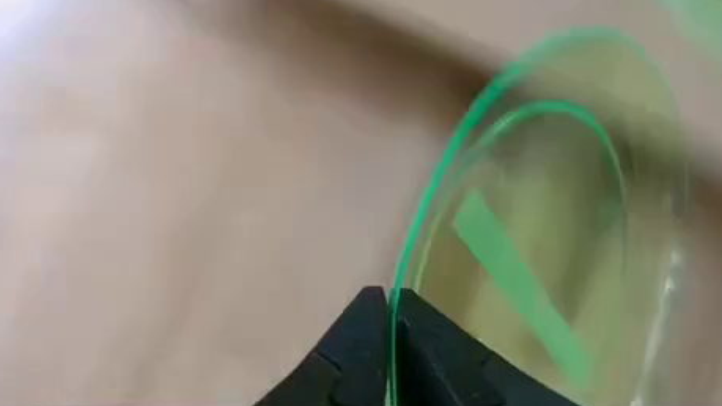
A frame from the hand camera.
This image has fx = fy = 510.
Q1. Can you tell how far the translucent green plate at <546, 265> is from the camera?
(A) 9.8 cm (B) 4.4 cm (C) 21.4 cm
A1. (C)

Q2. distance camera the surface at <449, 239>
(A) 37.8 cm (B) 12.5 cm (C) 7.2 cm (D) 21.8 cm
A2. (D)

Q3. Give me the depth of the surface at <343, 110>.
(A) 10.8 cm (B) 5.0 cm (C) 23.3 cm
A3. (C)

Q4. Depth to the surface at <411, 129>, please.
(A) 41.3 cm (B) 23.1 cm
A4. (B)

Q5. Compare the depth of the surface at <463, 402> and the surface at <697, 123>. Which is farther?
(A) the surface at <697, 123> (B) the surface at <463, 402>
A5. (A)

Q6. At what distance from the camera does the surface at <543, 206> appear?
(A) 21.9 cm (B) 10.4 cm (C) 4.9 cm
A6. (A)

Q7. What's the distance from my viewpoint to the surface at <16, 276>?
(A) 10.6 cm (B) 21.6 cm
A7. (B)

